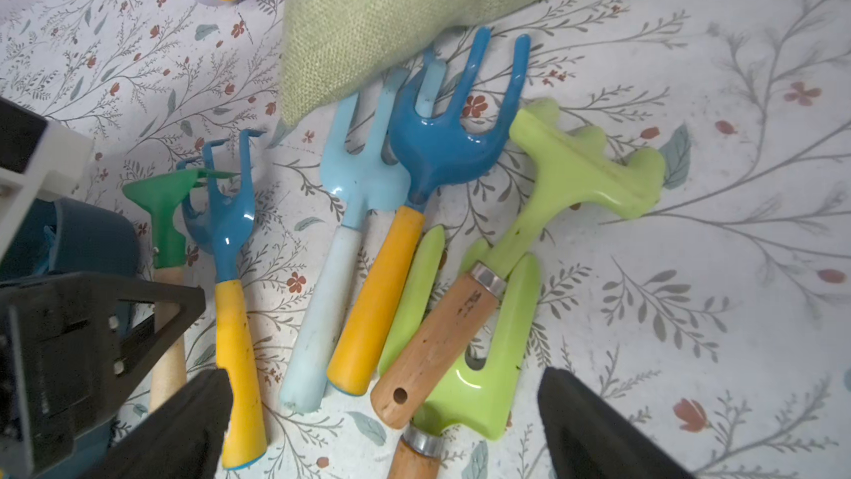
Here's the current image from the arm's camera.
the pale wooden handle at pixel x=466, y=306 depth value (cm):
16
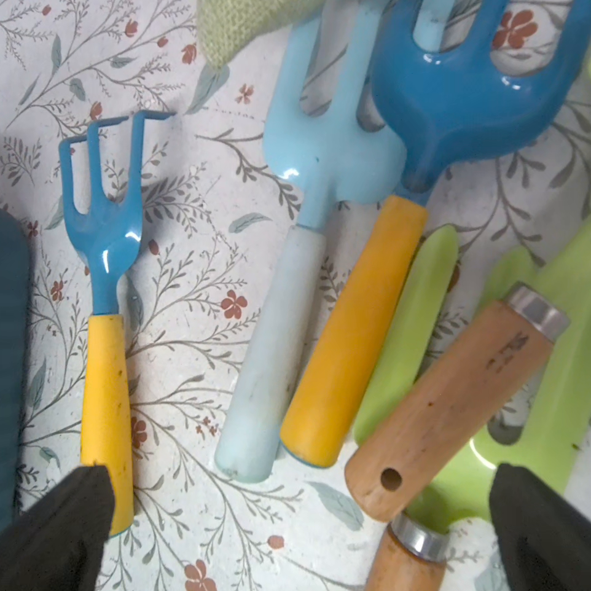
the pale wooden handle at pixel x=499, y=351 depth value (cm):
13
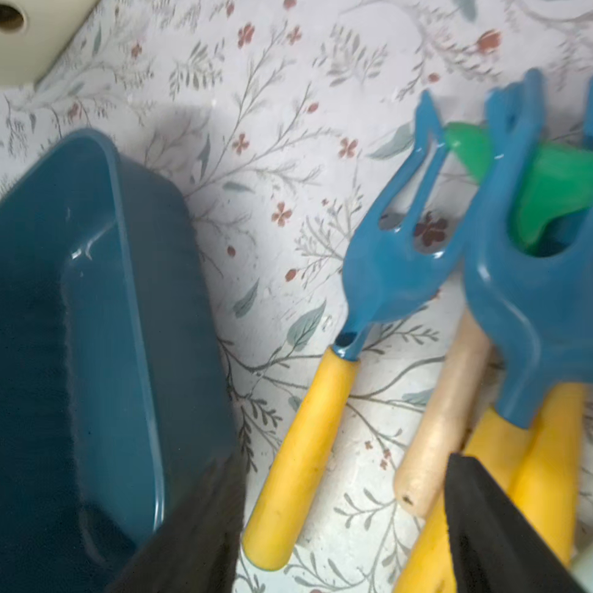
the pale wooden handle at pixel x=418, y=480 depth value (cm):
17
